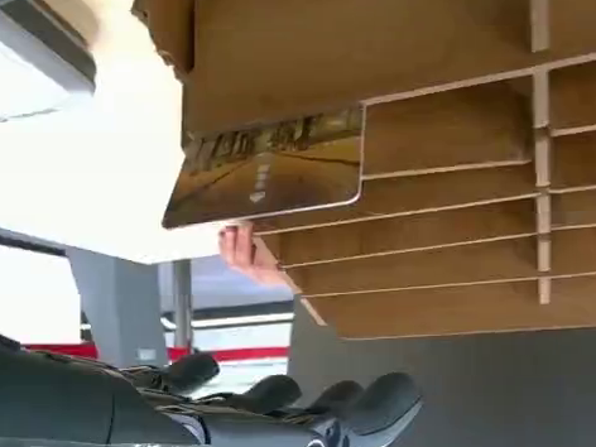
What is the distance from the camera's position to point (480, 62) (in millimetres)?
141

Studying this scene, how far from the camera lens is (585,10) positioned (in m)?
0.13

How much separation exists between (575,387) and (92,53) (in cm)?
31.5

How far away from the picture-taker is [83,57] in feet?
0.80

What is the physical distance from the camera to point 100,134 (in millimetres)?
346

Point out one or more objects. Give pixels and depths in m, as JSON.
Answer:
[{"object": "card", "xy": [265, 168], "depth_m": 0.146}]

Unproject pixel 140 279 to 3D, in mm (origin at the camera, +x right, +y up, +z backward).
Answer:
(-462, -166, -1581)

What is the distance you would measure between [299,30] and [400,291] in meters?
0.14

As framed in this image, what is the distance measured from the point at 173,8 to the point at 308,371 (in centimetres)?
27.7

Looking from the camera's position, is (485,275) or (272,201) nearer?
(272,201)

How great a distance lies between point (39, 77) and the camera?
0.22 metres

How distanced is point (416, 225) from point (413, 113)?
0.05m

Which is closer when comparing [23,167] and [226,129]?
[226,129]

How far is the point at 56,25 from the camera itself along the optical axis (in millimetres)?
226

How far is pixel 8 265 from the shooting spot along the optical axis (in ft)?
11.41

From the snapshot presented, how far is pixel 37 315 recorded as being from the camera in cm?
360.0

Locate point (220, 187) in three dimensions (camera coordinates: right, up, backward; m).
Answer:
(-0.021, 0.009, -0.148)

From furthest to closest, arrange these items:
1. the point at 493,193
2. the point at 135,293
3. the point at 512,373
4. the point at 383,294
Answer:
the point at 135,293 → the point at 512,373 → the point at 383,294 → the point at 493,193
